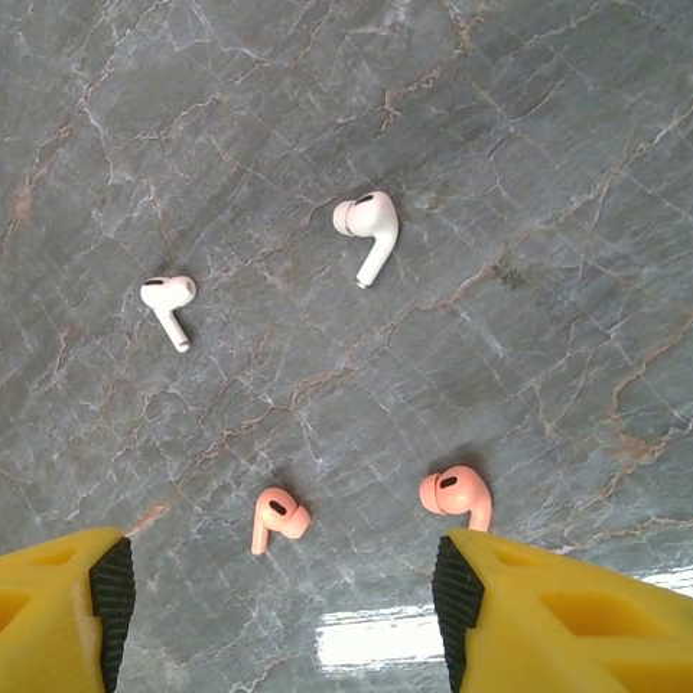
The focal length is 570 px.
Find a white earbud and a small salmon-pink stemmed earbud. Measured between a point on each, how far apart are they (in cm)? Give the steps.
White earbud: at (364, 217), depth ≈ 19.0 cm
Small salmon-pink stemmed earbud: at (456, 491), depth ≈ 18.2 cm
Difference across the image ≈ 9.5 cm
Depth difference = 19.0 - 18.2 = 0.8 cm
Distance = √(difference across the image² + depth difference²) = √(9.5² + 0.8²) = 9.5 cm
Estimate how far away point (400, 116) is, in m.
0.196
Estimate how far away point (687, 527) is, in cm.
16.5
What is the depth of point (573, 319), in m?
0.176
